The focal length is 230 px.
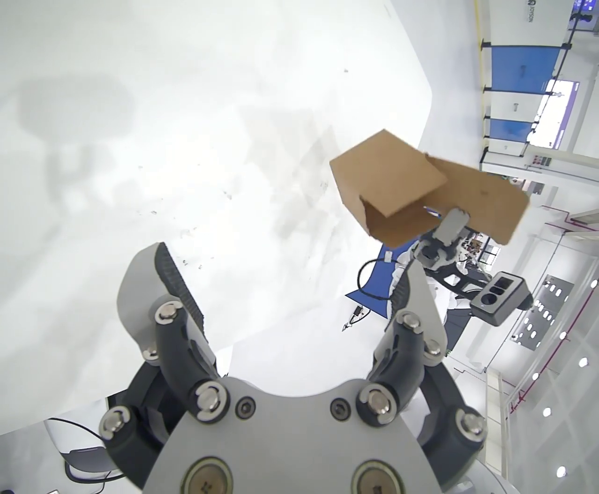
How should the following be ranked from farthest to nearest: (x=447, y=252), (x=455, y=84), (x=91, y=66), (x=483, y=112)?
1. (x=483, y=112)
2. (x=455, y=84)
3. (x=447, y=252)
4. (x=91, y=66)

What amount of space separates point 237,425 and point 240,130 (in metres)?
0.263

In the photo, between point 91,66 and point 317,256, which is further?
point 317,256

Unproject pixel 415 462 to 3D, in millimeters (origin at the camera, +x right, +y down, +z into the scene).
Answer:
(30, 50, 49)

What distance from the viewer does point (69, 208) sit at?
0.540 feet

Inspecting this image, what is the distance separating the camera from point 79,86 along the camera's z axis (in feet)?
0.467

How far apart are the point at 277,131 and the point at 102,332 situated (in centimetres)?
29.5

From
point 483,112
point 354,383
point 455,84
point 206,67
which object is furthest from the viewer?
point 483,112

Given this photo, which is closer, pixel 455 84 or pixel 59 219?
pixel 59 219

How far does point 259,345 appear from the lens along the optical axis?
1802mm

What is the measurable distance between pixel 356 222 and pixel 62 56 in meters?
0.509

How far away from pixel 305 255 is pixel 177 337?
1.184 ft

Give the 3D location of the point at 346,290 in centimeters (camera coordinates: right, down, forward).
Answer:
(16.0, 11.0, 65.1)

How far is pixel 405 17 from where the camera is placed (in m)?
1.393

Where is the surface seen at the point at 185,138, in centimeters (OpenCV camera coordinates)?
(-10.0, -10.8, 20.7)

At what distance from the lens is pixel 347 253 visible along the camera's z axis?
55.7 cm

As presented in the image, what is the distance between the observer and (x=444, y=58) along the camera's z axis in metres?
2.026

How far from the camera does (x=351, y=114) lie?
36.5 centimetres

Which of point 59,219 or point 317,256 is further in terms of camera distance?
point 317,256

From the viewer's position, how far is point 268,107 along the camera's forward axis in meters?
0.256

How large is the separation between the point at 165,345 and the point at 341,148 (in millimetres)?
399

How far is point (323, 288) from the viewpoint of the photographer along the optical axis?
537 mm

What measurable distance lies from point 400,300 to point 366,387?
0.162 feet
